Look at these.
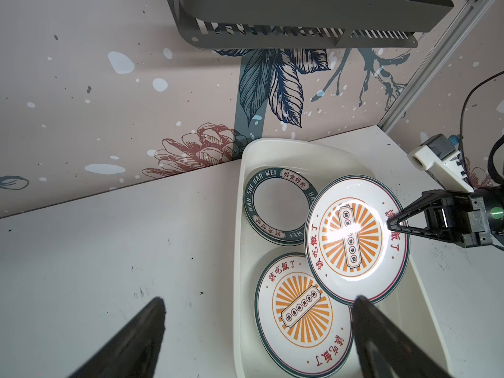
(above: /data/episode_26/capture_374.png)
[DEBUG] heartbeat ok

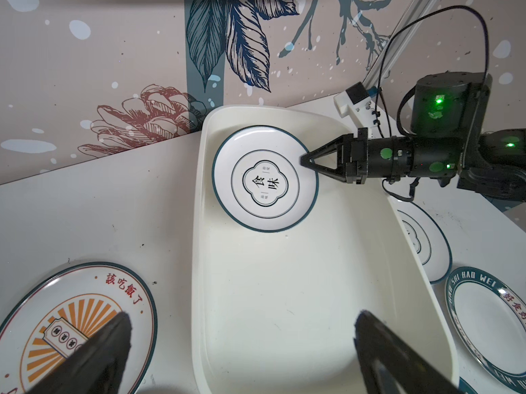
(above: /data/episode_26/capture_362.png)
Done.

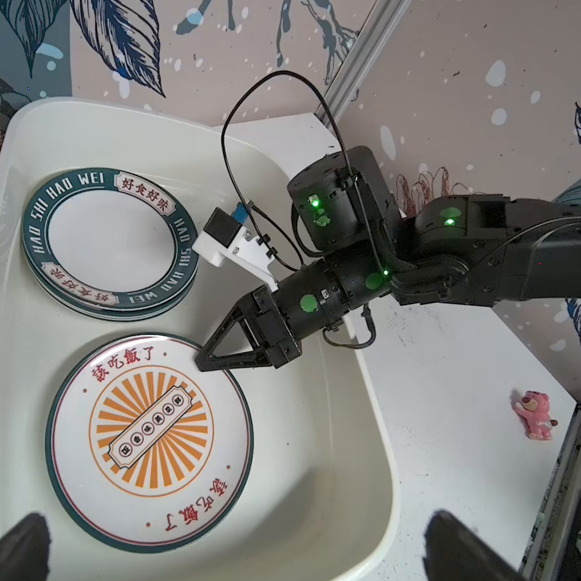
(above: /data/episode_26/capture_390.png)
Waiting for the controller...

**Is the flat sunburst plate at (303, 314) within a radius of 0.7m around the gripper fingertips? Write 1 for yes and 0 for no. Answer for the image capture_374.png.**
1

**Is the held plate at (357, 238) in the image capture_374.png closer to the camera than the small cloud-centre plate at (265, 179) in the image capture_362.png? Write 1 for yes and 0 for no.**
1

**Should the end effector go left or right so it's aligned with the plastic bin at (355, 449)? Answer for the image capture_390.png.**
right

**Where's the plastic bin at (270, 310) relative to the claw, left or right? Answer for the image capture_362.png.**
right

